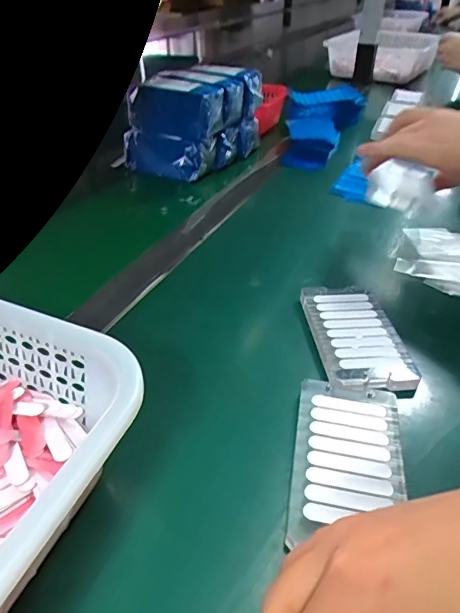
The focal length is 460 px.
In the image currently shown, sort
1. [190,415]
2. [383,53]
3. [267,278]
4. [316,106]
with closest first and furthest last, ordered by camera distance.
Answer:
[190,415], [267,278], [316,106], [383,53]

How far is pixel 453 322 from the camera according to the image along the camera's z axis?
416mm

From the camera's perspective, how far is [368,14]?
97.7cm

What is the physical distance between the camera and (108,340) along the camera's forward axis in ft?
0.881

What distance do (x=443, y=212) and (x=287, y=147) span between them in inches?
11.78

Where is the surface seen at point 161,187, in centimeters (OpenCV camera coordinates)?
(-10.2, -17.6, 68.1)

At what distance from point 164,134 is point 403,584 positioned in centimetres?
61.4

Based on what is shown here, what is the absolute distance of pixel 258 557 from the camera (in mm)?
257

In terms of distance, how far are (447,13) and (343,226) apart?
7.066 ft

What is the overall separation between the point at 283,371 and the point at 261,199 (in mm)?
292

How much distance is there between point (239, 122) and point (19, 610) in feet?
2.142

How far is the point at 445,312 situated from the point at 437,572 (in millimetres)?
307

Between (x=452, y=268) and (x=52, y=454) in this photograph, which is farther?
(x=452, y=268)

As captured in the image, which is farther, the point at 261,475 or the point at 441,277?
the point at 441,277

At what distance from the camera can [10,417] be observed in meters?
0.280

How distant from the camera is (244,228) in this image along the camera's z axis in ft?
1.773

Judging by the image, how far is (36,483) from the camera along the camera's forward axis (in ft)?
0.829

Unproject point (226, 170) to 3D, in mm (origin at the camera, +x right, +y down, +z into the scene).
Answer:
(-5, -214, 719)

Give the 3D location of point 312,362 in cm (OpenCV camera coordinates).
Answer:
(6.6, 4.4, 36.6)

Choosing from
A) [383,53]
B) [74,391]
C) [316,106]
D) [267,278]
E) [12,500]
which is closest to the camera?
[12,500]

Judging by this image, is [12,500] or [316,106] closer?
[12,500]

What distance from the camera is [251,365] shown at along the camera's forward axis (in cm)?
36.9

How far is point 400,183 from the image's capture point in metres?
0.516
